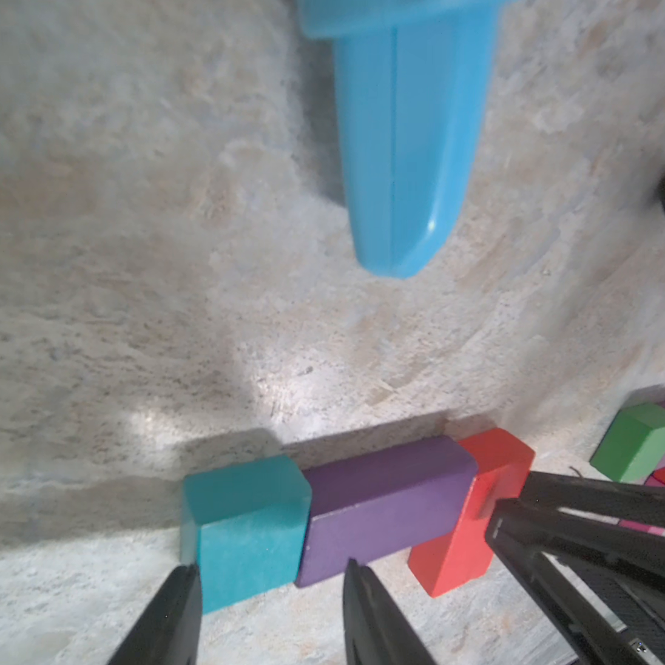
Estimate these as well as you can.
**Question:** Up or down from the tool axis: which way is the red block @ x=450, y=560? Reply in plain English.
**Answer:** For pointing at the red block @ x=450, y=560, the required vertical shift in gripper coordinates is down.

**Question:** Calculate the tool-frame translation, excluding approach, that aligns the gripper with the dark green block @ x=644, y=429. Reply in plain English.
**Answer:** It's 16.2 cm to the right and 2.2 cm down in the gripper's frame.

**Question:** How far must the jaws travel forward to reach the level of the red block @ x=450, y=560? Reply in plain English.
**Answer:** The red block @ x=450, y=560 is 3.5 cm ahead.

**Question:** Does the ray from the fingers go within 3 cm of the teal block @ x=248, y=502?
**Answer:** yes

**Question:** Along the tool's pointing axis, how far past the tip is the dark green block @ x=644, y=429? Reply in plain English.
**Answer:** 8.1 cm along the approach axis.

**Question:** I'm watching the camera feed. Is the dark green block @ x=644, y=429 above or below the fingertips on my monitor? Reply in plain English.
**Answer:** In the shot, the dark green block @ x=644, y=429 is above the fingertips.

